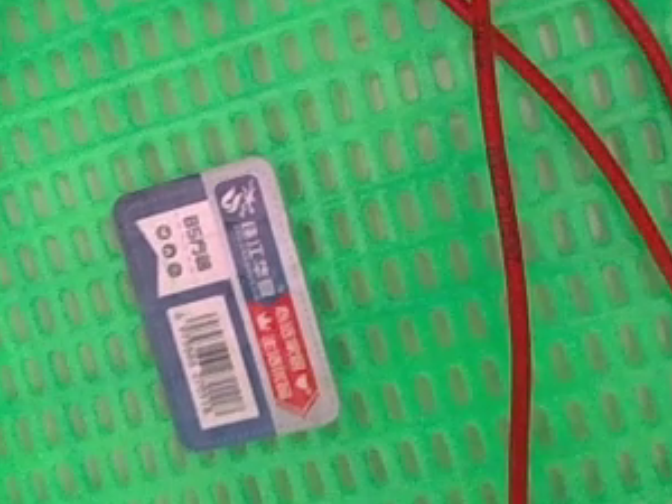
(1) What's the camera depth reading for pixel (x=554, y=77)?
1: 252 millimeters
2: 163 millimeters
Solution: 2
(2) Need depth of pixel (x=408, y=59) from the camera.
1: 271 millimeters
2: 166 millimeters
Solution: 2
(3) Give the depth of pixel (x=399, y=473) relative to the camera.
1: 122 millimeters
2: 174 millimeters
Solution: 2
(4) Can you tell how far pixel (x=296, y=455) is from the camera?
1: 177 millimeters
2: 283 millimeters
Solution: 1
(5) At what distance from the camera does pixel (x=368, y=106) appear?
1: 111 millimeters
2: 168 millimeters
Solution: 2
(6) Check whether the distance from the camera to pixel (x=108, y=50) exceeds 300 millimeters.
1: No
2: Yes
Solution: 1
